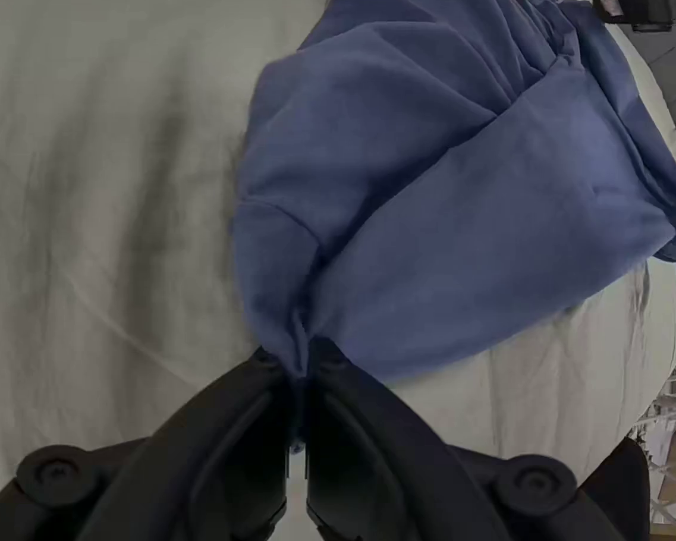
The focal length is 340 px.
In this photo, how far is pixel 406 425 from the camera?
71mm

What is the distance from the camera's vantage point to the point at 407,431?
0.227 ft

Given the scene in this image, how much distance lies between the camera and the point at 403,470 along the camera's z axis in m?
0.059

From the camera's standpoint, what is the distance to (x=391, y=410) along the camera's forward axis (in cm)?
7.6
